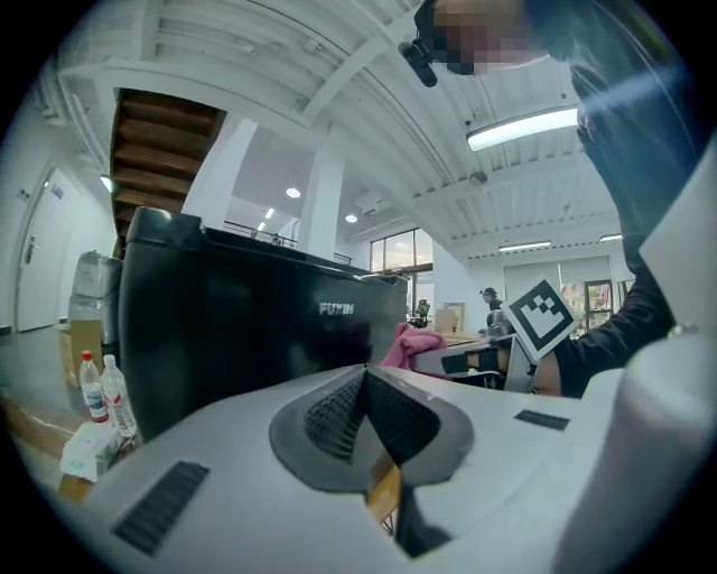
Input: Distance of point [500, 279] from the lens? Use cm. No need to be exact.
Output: 411 cm
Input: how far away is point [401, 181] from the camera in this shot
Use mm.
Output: 2154 mm
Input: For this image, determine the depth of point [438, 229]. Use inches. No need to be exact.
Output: 122 in
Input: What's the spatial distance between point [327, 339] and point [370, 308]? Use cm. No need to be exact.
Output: 9 cm
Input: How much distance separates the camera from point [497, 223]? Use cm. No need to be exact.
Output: 278 cm
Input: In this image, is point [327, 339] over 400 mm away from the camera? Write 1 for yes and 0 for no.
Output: 0
